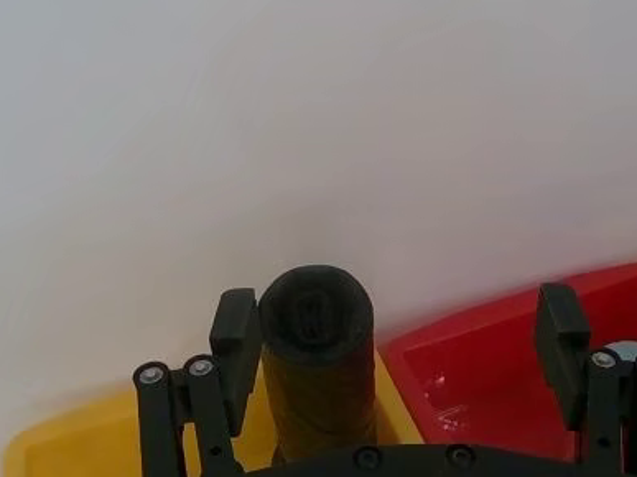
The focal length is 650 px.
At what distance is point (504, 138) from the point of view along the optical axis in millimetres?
303

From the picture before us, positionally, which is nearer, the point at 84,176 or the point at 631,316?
the point at 84,176

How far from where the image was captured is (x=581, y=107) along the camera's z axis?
0.305 metres

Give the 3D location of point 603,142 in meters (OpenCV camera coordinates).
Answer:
(0.147, -0.050, 0.324)

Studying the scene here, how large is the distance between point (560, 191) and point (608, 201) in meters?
0.038

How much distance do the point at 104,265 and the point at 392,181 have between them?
133 mm

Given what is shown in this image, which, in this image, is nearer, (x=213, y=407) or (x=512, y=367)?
(x=213, y=407)

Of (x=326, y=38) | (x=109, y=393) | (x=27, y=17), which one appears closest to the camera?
(x=27, y=17)

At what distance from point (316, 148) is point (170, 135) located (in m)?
0.060

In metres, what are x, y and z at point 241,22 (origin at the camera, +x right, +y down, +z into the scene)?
(-0.027, -0.077, 0.234)

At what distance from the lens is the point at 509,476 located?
4.08 inches

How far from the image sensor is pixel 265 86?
253 mm

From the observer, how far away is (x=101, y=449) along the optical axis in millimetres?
327

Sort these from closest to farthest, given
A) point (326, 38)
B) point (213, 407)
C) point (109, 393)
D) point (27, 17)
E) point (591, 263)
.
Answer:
1. point (213, 407)
2. point (27, 17)
3. point (326, 38)
4. point (109, 393)
5. point (591, 263)

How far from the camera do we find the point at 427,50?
0.263 meters

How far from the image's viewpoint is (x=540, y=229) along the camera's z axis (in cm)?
34.8

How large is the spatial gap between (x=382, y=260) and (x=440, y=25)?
11.9 cm

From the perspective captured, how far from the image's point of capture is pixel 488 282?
1.177 ft

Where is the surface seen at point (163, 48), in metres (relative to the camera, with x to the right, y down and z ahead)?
(-0.054, -0.066, 0.232)

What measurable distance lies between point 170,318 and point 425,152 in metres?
0.145

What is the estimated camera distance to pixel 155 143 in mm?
259

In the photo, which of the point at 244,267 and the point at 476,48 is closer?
the point at 476,48

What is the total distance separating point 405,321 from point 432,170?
9.7cm
